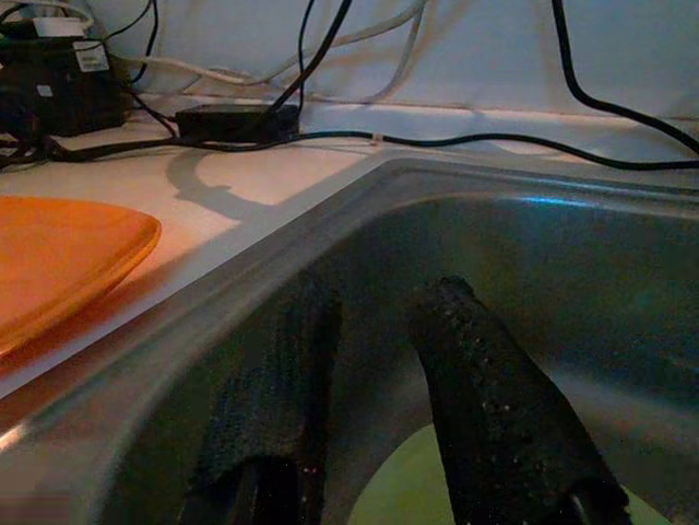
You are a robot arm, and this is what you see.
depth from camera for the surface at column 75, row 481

122 millimetres.

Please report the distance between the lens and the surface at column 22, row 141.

457 millimetres.

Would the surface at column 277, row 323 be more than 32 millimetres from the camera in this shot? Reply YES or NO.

YES.

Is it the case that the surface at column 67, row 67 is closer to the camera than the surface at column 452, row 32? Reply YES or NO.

NO.

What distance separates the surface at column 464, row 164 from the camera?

357 millimetres.

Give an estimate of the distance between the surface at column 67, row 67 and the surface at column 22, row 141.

116 millimetres.

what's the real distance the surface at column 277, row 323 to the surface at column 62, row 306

135 millimetres.

